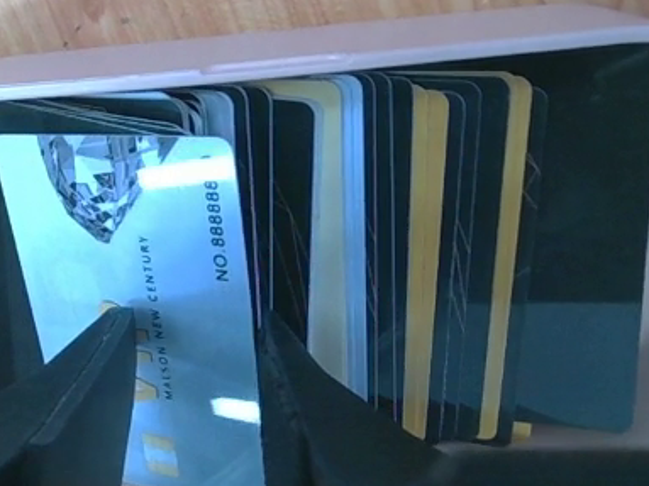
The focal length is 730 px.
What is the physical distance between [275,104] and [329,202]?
23 mm

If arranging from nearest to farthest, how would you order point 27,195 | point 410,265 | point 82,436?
point 82,436, point 27,195, point 410,265

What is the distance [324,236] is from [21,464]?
9.1 cm

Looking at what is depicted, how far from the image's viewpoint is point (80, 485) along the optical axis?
3.39 inches

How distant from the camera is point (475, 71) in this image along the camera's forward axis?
5.57 inches

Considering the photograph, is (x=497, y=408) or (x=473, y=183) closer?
(x=473, y=183)

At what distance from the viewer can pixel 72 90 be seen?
0.121 metres

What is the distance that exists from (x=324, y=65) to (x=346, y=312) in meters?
0.058

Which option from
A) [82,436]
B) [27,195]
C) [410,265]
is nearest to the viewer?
[82,436]

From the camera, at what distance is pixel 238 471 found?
0.160 m

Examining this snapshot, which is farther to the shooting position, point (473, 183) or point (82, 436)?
point (473, 183)

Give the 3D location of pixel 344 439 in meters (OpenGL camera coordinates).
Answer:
(0.002, -0.022, -0.083)

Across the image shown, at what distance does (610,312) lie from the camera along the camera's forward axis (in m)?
0.165

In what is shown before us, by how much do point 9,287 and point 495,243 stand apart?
0.104m

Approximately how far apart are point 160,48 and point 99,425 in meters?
0.081

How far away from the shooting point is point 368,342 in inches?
6.48

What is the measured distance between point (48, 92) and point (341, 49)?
0.051 metres

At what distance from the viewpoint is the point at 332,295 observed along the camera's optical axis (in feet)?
0.517

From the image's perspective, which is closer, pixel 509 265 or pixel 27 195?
pixel 27 195

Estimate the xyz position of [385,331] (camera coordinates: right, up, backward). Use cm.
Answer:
(1.3, -1.9, -16.4)

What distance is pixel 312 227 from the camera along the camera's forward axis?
0.493 feet

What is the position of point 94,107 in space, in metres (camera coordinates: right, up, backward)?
(-0.042, 0.025, -0.128)

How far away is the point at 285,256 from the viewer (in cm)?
15.1
